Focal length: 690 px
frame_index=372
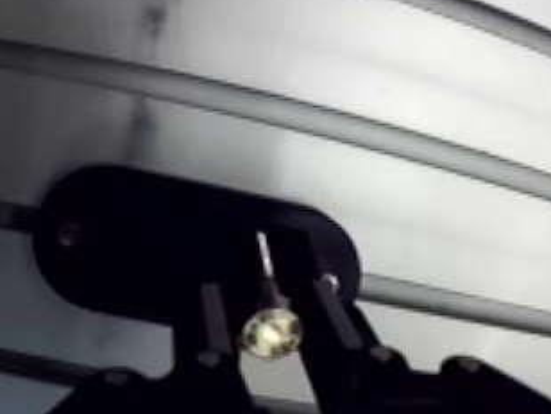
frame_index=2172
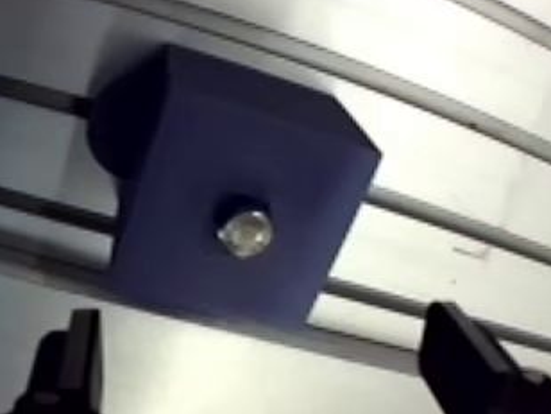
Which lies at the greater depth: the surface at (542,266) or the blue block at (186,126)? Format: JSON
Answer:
{"result": "surface at (542,266)"}
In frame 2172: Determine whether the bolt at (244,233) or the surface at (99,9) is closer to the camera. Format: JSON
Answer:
{"result": "bolt at (244,233)"}
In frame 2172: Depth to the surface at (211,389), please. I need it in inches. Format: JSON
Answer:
{"result_in": 13.2}
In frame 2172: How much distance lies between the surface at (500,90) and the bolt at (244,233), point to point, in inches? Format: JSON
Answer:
{"result_in": 5.9}
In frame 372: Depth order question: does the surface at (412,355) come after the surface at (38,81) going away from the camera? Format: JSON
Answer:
{"result": true}
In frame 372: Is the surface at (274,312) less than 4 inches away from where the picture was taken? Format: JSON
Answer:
{"result": false}
